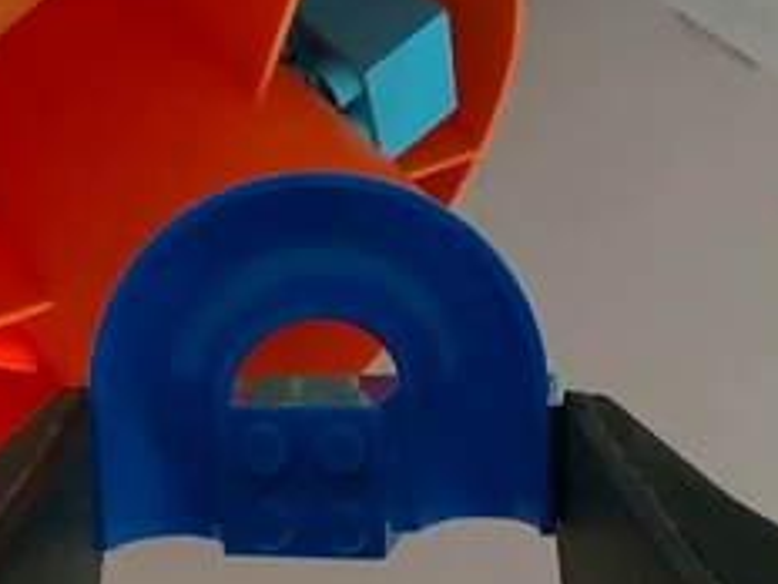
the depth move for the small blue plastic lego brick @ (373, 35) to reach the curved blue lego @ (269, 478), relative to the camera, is closer
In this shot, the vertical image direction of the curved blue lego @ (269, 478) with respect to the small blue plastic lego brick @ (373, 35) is down.
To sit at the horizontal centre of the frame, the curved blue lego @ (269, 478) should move right.
